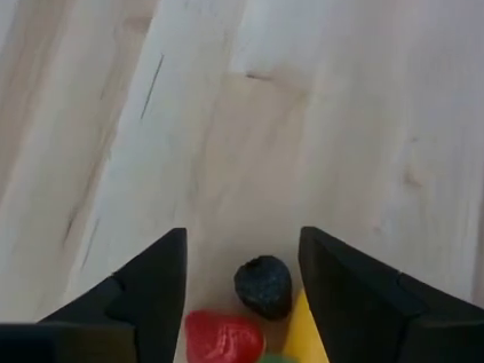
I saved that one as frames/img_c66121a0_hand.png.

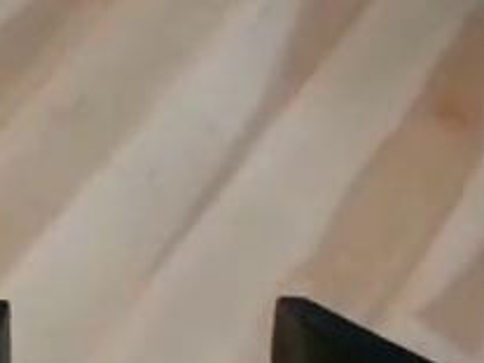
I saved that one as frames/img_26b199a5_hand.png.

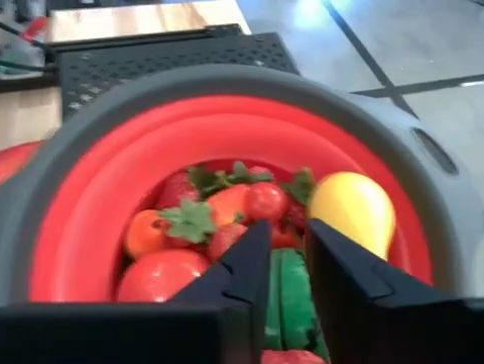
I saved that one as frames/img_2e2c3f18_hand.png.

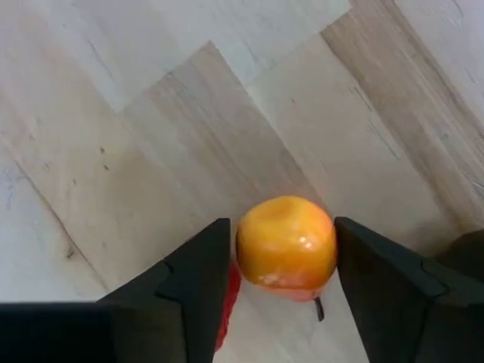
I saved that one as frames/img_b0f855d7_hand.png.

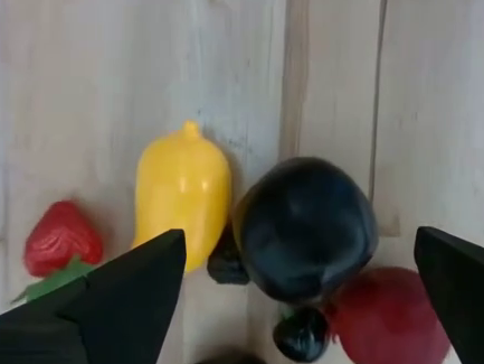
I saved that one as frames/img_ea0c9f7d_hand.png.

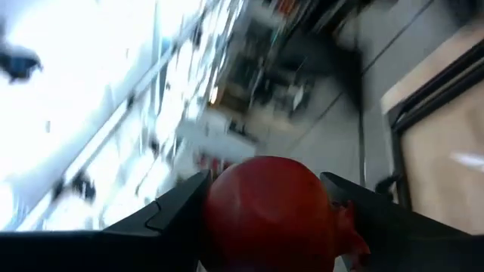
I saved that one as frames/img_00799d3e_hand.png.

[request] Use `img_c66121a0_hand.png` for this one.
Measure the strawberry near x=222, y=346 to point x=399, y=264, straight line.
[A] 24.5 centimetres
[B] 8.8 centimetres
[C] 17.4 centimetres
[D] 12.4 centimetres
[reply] [B] 8.8 centimetres
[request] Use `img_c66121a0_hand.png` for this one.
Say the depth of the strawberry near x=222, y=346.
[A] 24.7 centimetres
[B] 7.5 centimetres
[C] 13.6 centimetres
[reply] [C] 13.6 centimetres
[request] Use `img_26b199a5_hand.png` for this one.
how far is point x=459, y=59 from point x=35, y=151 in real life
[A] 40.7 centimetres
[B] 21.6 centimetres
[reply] [B] 21.6 centimetres
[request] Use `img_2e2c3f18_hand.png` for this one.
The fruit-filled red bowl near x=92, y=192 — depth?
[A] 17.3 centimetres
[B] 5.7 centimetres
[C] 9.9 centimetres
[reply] [A] 17.3 centimetres
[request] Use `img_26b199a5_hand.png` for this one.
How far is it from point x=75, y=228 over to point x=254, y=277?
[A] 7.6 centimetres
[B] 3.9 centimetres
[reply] [A] 7.6 centimetres
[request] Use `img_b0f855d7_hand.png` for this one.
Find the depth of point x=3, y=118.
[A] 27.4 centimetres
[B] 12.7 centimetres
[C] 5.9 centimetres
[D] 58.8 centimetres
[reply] [B] 12.7 centimetres
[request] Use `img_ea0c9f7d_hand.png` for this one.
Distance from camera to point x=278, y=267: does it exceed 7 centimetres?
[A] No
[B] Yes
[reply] [B] Yes
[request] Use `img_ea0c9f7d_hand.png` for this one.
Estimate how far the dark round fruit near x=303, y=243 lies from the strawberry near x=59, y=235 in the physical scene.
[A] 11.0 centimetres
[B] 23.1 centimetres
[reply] [A] 11.0 centimetres
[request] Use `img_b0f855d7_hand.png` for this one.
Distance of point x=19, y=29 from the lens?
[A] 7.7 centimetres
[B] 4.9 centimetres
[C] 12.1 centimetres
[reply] [C] 12.1 centimetres
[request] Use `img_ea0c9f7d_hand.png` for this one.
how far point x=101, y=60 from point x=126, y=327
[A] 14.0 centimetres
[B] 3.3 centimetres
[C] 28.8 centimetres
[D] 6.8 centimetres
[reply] [A] 14.0 centimetres
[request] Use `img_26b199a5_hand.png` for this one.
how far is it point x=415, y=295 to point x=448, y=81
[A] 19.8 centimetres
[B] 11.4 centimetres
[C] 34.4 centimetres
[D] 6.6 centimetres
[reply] [B] 11.4 centimetres
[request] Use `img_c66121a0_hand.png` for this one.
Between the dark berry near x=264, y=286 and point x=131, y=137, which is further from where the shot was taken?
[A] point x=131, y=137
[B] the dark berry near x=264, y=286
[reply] [A] point x=131, y=137
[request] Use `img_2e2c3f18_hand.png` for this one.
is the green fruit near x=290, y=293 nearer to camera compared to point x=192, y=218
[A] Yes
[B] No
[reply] [A] Yes
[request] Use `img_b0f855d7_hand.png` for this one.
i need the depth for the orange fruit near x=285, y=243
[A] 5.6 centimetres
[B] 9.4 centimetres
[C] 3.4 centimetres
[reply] [B] 9.4 centimetres
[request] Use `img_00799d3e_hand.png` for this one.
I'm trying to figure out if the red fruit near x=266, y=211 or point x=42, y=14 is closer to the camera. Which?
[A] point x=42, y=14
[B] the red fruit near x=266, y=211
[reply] [B] the red fruit near x=266, y=211
